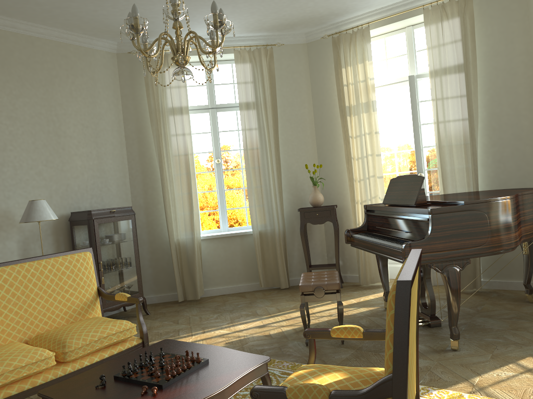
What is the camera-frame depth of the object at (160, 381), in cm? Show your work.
Edges: (114, 379), (208, 359)
Physical size across the line of sight ≈ 52.4 cm
Size in the image = √((208 - 114)² + (379 - 359)²) = 96 px
Focal length ≈ 460 px
Depth = focal length × physical size / size in the image = 460 × 52.4 / 96 = 251.1 cm
